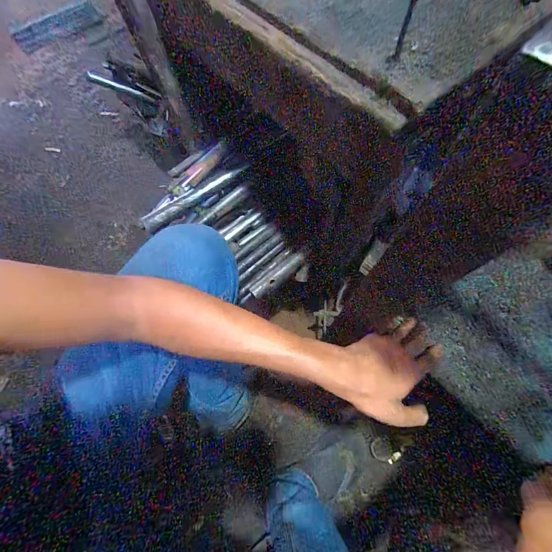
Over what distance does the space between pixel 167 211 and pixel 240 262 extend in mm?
167

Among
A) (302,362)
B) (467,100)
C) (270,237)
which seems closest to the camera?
(302,362)

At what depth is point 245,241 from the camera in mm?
567

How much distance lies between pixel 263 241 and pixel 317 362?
302mm

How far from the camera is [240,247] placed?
22.23 inches

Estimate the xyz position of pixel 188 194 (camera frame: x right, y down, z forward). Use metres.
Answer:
(-0.162, -0.151, 0.544)

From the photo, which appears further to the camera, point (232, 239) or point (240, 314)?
point (232, 239)

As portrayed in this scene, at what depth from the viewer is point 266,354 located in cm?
31.0

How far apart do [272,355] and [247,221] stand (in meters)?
0.336

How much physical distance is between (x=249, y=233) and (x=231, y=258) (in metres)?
0.176

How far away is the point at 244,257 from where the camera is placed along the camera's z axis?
1.790ft

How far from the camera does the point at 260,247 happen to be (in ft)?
1.796

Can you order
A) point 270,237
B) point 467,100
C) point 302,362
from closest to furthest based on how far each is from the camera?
point 302,362
point 467,100
point 270,237

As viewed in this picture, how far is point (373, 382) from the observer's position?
0.315 m

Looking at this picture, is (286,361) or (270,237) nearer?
(286,361)

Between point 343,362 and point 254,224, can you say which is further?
point 254,224

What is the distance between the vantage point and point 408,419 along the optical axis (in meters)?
0.319

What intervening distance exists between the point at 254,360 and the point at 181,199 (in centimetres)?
36.0

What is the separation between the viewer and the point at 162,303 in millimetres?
298

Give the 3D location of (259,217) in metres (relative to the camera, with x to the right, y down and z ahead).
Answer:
(-0.032, -0.116, 0.580)

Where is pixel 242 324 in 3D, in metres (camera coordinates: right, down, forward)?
(-0.036, 0.053, 0.320)

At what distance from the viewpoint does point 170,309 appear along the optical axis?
11.79 inches
